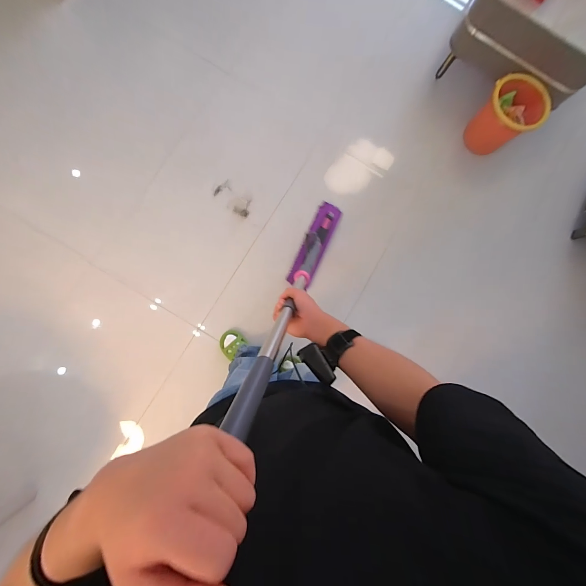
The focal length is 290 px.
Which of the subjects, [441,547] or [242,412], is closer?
[242,412]

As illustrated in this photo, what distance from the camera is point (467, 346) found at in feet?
5.99

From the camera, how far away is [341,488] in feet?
1.35

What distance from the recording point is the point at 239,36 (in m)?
2.15

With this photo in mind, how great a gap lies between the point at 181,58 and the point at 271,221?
164.7cm

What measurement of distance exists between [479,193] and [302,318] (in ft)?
5.25

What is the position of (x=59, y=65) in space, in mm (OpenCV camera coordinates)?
(-1444, -1409, 1764)

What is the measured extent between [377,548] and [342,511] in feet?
0.18

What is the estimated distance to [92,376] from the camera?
2265mm

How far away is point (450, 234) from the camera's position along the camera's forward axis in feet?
5.85

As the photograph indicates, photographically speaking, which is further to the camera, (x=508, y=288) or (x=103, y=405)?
(x=103, y=405)

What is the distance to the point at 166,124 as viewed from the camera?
2242 millimetres

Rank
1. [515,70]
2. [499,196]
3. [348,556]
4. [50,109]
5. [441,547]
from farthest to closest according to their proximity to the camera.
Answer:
1. [50,109]
2. [499,196]
3. [515,70]
4. [348,556]
5. [441,547]

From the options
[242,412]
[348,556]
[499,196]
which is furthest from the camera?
[499,196]

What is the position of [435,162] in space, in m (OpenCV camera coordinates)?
(0.843, -0.773, 1.686)

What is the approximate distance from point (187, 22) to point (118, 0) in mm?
422

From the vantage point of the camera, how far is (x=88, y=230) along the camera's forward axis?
6.226ft

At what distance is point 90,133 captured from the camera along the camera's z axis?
204.5cm

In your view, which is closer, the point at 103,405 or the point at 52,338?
the point at 52,338

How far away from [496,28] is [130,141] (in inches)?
90.25

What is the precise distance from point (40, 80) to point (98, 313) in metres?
1.55

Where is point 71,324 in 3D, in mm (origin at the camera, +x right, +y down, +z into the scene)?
(-1597, 228, 2059)

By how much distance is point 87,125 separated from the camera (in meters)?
2.02
